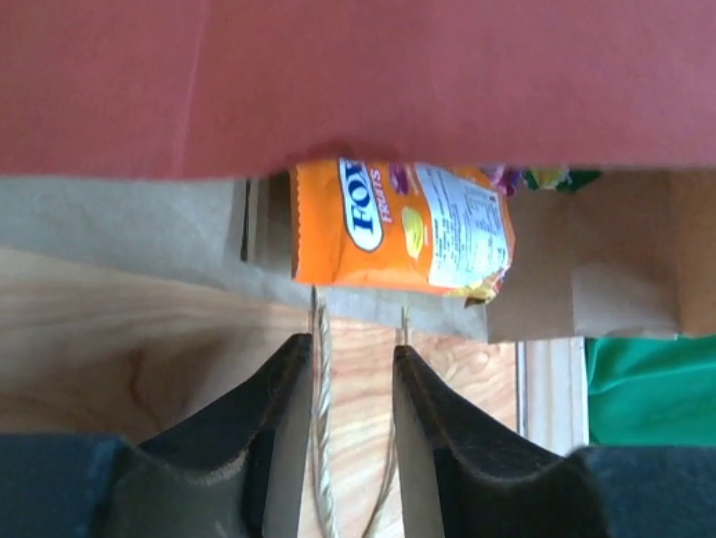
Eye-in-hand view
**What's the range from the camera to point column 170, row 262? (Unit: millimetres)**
Point column 170, row 262 sits about 131 millimetres away.

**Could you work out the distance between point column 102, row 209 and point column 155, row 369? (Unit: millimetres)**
They're about 38 millimetres apart.

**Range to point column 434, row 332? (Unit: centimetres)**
Point column 434, row 332 sits about 28.3 centimetres away.

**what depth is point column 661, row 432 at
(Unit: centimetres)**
I'd say 52.0 centimetres.

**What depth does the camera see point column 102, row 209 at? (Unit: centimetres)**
Somewhere near 11.5 centimetres.

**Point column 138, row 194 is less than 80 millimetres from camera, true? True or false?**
false

